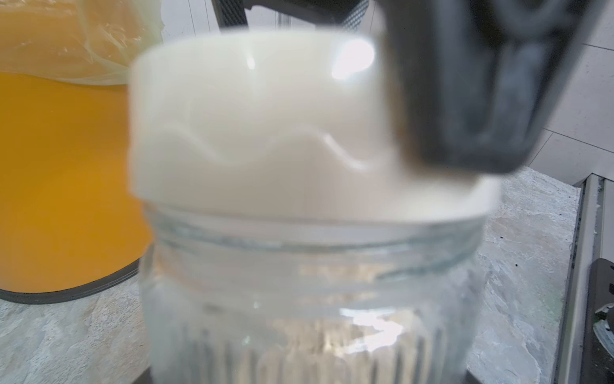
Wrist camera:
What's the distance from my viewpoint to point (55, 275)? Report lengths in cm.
23.4 centimetres.
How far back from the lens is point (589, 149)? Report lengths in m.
0.451 metres.
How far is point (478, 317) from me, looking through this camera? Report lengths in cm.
26.9 centimetres.
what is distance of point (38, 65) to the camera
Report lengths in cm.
15.6 centimetres.
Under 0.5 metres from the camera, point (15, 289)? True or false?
True.
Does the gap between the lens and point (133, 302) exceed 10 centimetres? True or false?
True.
